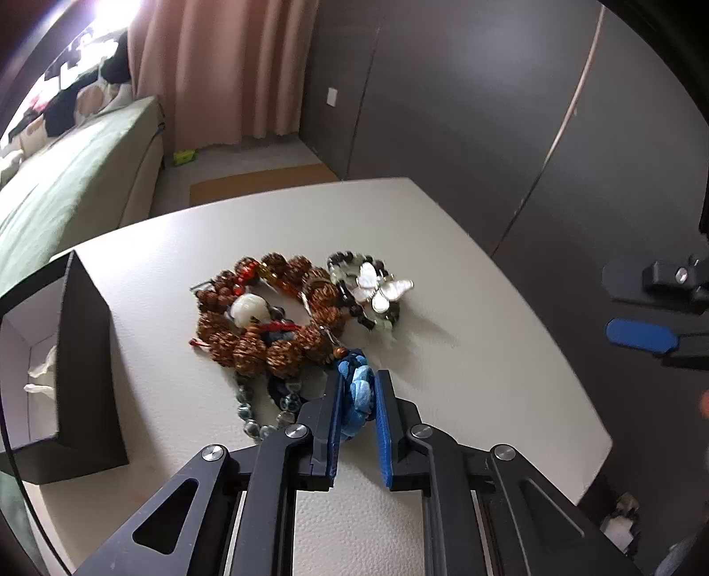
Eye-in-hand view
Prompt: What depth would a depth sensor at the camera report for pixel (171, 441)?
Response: 4.0 in

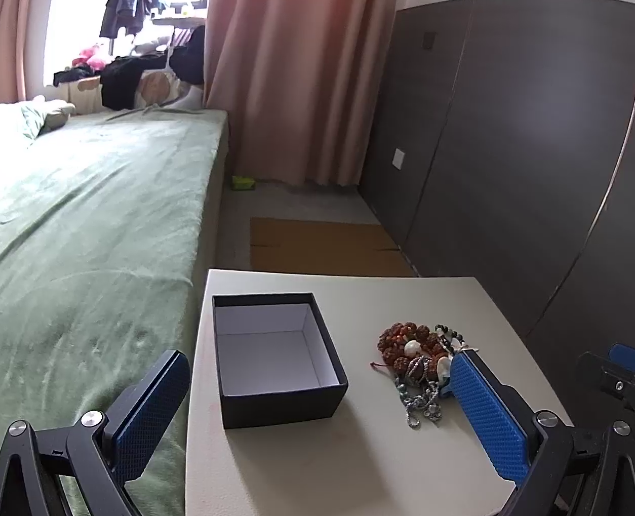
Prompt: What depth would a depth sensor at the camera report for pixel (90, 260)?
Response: 14.4 in

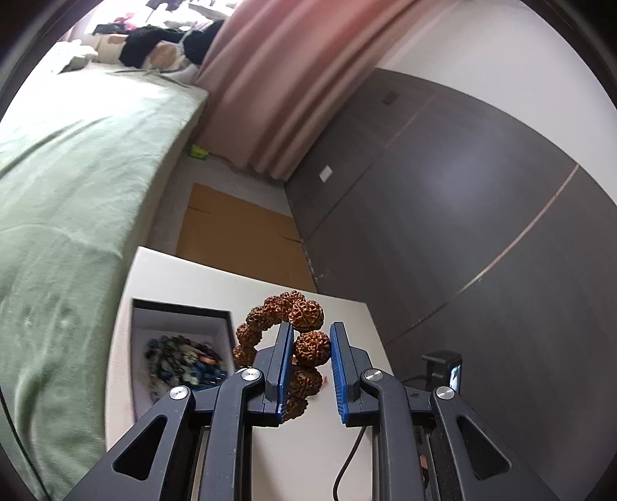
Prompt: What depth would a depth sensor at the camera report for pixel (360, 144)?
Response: 44.1 in

